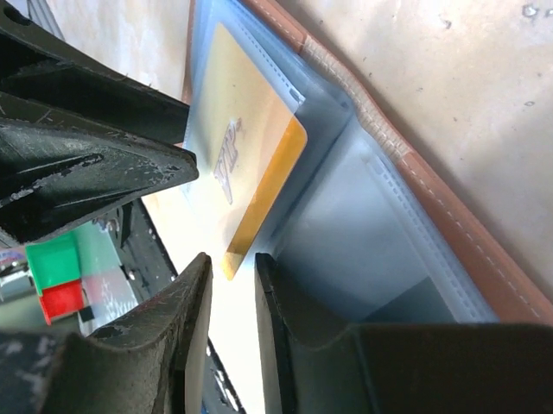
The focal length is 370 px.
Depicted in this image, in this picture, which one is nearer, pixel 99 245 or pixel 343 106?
pixel 343 106

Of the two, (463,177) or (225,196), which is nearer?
(463,177)

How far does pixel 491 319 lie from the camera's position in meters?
0.083

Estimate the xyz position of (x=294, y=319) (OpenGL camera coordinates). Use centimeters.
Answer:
(0.4, -2.5, -8.2)

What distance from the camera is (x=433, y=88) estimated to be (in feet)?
0.281

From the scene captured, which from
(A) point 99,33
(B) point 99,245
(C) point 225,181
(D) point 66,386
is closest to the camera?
(D) point 66,386

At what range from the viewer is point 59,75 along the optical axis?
13.6 cm

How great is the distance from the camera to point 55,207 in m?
0.147

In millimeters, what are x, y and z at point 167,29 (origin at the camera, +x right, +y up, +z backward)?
(-54, 88, -181)

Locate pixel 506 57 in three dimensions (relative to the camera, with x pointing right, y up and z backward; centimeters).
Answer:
(4.3, 2.8, -7.3)

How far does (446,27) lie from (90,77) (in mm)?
122

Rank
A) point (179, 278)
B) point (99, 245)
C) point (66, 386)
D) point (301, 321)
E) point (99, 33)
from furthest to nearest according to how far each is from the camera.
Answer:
point (99, 245) → point (99, 33) → point (179, 278) → point (301, 321) → point (66, 386)

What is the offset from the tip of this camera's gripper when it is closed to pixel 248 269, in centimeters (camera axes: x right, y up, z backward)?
(0.3, -0.8, -2.8)

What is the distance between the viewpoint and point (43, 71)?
135 millimetres

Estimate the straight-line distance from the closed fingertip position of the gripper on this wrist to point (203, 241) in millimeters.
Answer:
66

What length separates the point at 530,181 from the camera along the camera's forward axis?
0.248 ft

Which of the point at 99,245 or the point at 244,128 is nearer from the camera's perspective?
the point at 244,128

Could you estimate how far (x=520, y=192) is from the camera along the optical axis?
0.254 ft

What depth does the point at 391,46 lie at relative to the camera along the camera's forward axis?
0.091 meters

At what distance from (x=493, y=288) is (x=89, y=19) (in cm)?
32.5

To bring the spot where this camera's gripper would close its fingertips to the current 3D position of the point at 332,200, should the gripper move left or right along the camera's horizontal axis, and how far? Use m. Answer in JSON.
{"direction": "right", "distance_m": 0.033}

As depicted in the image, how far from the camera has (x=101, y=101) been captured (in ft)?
0.479

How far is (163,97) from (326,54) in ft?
0.245

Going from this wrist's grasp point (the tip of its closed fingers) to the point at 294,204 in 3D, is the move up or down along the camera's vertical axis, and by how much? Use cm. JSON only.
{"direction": "up", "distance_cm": 2.2}

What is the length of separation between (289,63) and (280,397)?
0.257 feet

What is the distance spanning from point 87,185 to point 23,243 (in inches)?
1.45

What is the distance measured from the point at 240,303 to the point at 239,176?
0.089 m
